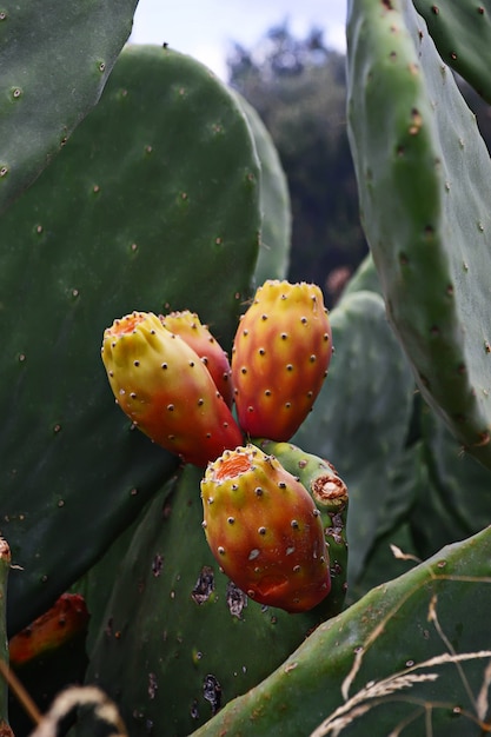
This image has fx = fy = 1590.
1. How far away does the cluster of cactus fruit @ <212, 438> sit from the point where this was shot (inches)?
Roughly 27.4 inches.
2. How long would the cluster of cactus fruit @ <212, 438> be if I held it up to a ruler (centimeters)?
Roughly 13.5 centimeters.
